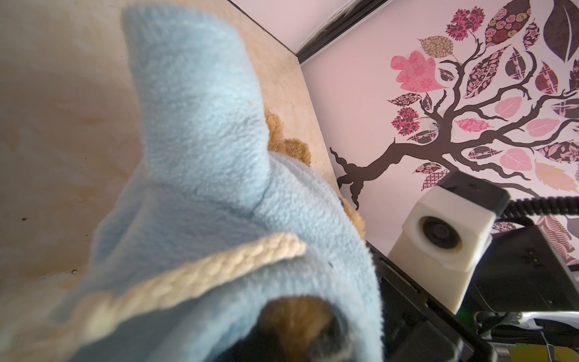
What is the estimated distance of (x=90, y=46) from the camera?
228mm

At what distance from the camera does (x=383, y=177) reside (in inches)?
28.75

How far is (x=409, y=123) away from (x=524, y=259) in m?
0.61

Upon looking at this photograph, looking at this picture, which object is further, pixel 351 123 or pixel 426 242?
pixel 351 123

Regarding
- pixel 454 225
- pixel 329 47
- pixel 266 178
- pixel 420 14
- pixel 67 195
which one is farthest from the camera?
pixel 329 47

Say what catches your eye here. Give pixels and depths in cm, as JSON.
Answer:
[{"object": "light-blue shirt", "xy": [204, 141], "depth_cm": 5.3}]

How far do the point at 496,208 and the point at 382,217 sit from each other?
2.294 ft

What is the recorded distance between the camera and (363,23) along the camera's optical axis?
71.7cm

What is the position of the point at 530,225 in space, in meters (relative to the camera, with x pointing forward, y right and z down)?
(0.156, 0.185, 0.039)

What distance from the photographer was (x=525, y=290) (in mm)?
146

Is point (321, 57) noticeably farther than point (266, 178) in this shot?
Yes

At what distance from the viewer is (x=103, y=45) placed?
240 millimetres

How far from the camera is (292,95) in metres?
0.64

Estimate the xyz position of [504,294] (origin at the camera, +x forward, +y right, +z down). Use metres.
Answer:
(0.156, 0.163, 0.088)

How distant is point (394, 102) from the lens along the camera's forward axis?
69.2 centimetres

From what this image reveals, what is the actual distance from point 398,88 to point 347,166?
11.94 inches

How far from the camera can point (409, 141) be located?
677 mm

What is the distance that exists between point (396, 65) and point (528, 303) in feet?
2.31
